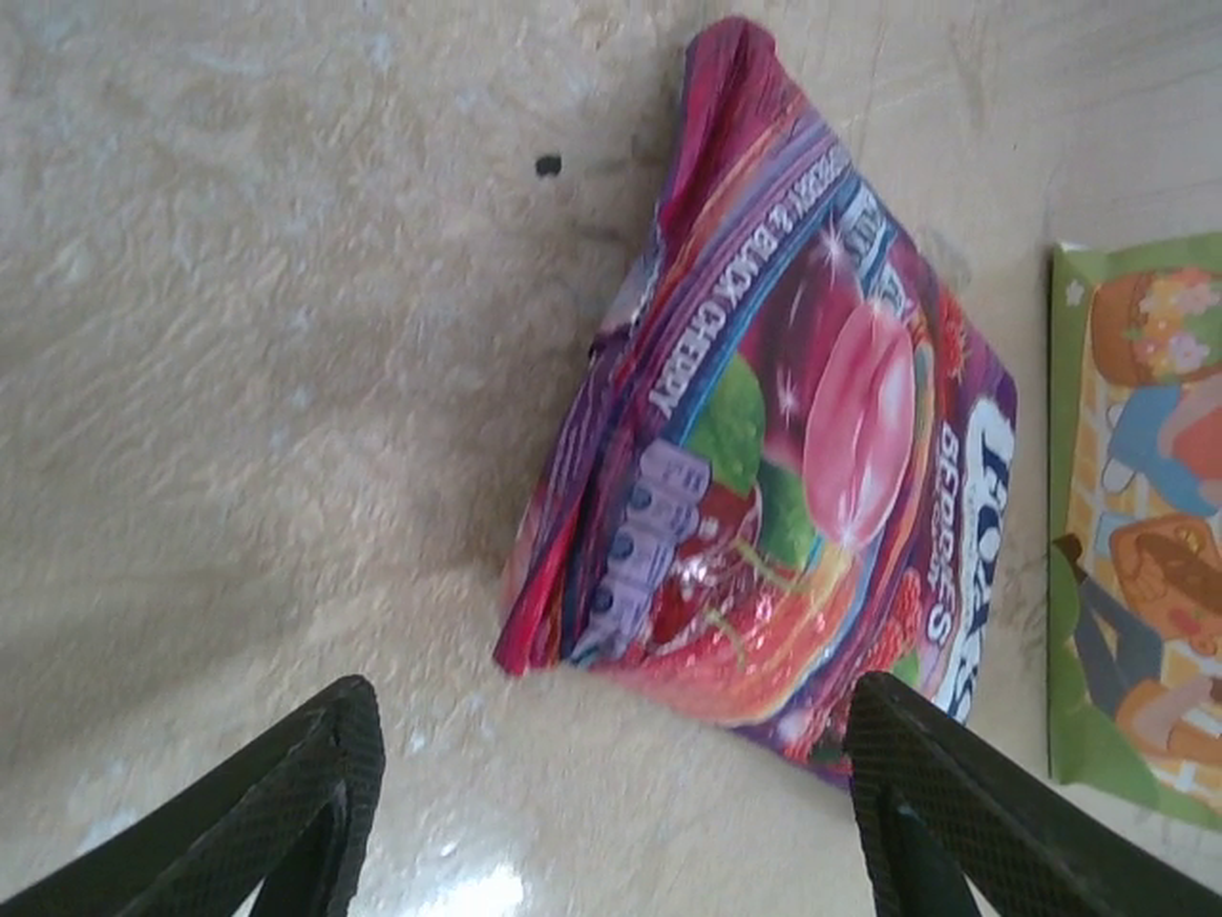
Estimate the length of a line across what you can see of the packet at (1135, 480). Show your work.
Actual size ~ 19.6 cm
Edges: (1135, 249), (1135, 801)
Size in the image = 801 - 249 = 552 px
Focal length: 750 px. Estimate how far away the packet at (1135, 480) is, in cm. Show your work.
Depth = focal length * actual size / size in the image = 750 * 19.6 / 552 = 26.6 cm
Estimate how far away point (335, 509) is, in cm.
11.2
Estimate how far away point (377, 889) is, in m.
0.118
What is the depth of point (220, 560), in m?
0.102
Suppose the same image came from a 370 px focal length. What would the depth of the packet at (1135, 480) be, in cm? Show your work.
Depth = focal length * actual size / size in the image = 370 * 19.6 / 552 = 13.1 cm
